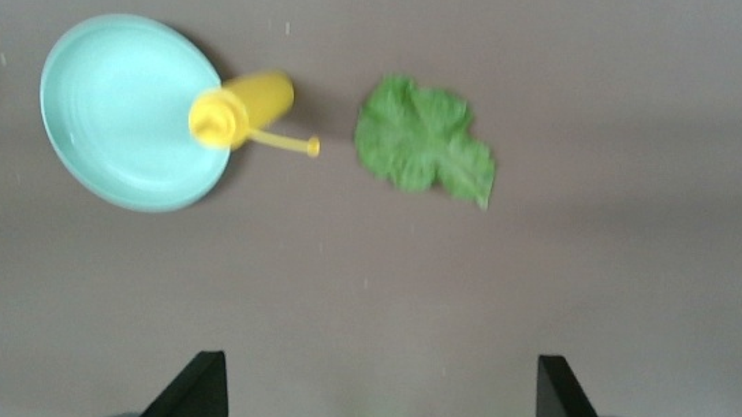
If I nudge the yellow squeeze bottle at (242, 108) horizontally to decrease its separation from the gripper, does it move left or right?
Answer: right
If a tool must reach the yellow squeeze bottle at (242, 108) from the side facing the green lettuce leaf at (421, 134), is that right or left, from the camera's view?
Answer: right
